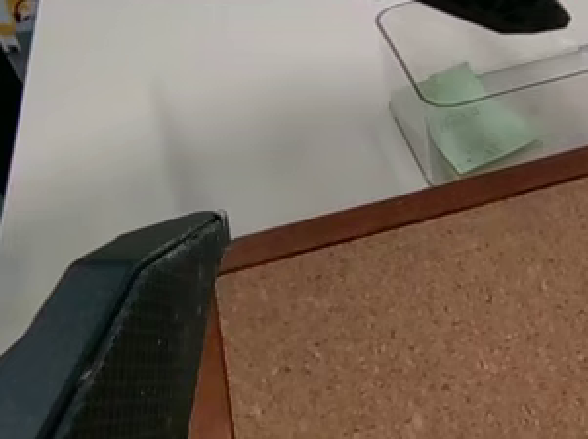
depth reading for point (506,96) - 36 centimetres
nearer the camera, point (124,147) or point (432,328) - point (432,328)
point (280,279) depth (from camera) - 33 centimetres
z offset point (467,69) from point (61,356) - 35 centimetres
point (422,121) camera distance - 37 centimetres
